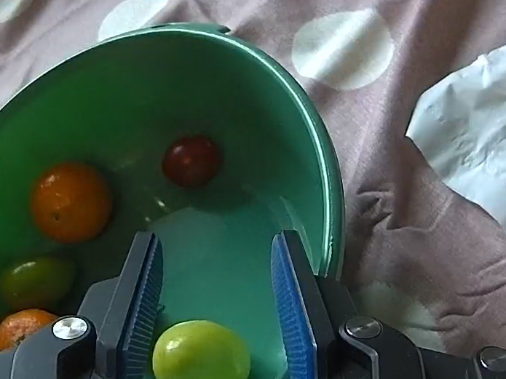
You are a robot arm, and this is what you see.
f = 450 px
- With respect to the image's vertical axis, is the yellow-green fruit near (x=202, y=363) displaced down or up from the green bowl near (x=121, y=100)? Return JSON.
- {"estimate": "down"}
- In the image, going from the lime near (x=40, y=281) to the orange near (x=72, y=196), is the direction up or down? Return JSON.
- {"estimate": "up"}
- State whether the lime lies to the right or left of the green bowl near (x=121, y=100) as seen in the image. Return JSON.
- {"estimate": "left"}
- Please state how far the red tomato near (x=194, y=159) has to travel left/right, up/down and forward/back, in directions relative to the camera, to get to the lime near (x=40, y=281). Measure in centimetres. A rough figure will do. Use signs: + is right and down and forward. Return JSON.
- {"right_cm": -8, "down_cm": 6, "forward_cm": -1}
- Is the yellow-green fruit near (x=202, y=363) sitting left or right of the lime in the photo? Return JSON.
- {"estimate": "right"}
